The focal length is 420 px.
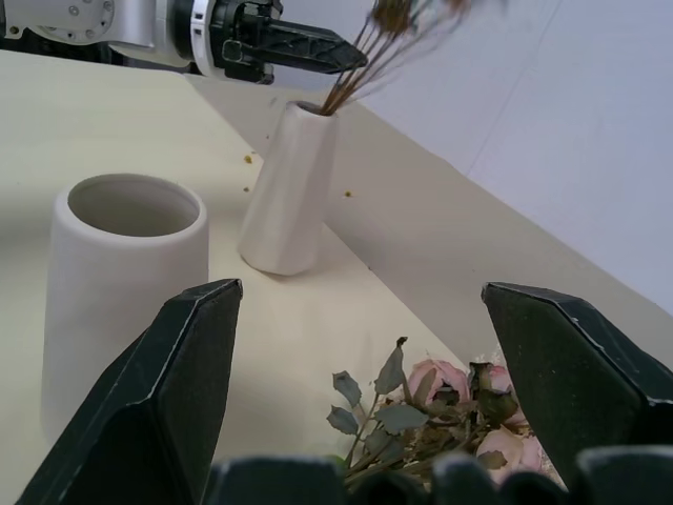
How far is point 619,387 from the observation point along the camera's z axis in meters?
0.061

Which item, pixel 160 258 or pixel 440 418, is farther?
pixel 440 418

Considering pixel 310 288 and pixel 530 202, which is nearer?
pixel 310 288

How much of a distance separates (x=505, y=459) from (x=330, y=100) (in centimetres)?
27.9

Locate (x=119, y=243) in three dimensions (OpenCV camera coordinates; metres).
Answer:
(-0.079, -0.003, 0.153)

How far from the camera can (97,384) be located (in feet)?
0.200

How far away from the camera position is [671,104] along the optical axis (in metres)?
0.515

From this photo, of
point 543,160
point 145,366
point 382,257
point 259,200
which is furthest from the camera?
point 543,160

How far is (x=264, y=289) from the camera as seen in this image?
1.249 ft

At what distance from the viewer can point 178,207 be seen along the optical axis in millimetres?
193

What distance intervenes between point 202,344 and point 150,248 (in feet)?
0.315

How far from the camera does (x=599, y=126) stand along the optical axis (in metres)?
0.576

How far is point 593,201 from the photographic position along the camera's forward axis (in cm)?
59.3

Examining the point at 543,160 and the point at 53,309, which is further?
the point at 543,160

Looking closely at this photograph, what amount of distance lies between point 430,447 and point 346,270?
0.227 meters

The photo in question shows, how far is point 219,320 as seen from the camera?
86 millimetres

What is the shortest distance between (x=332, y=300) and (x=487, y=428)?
0.625 feet

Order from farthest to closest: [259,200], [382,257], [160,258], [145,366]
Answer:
[382,257]
[259,200]
[160,258]
[145,366]

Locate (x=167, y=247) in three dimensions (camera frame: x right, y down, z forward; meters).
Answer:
(-0.064, -0.002, 0.161)

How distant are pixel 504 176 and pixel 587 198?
0.133 metres

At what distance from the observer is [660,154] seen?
20.86 inches

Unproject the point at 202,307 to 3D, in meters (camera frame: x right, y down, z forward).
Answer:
(-0.024, 0.010, 0.078)
